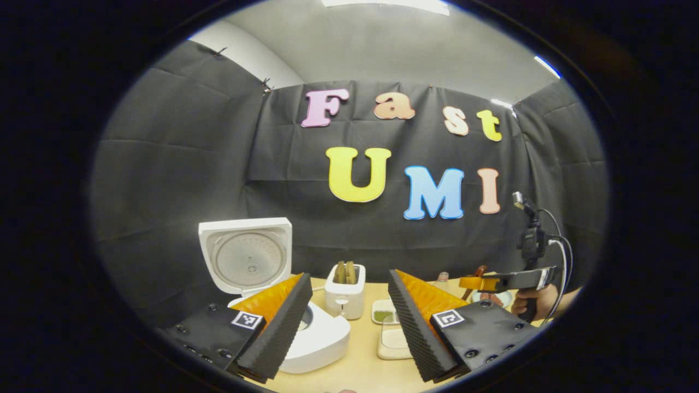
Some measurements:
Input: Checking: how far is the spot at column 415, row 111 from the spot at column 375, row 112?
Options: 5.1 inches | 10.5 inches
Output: 10.5 inches
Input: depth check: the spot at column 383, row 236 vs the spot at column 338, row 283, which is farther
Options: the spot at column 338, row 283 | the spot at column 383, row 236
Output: the spot at column 383, row 236
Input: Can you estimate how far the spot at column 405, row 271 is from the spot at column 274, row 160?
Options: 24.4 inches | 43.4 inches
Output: 43.4 inches
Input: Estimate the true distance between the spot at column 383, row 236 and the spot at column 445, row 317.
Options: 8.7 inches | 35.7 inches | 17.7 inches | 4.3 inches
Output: 35.7 inches
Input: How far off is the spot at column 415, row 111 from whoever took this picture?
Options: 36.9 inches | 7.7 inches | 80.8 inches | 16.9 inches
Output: 36.9 inches
